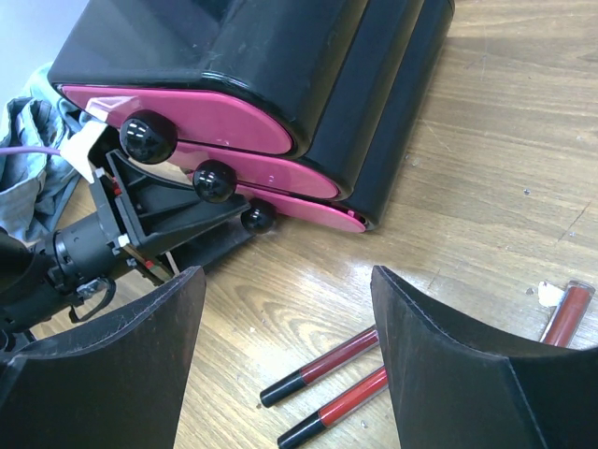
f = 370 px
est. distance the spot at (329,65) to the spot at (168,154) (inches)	4.1
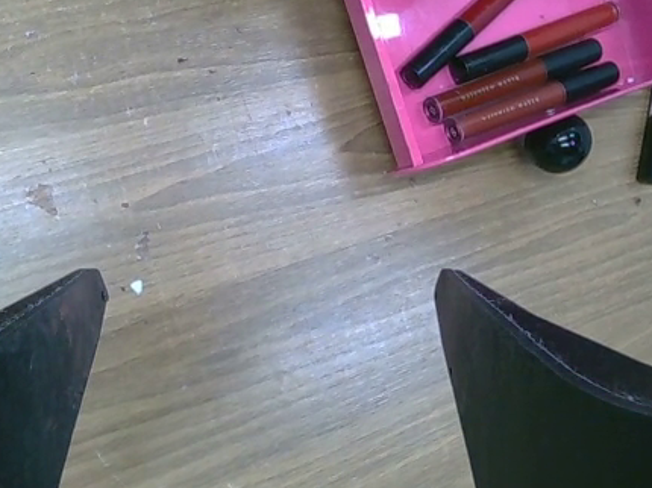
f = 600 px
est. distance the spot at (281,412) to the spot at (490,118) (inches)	6.6
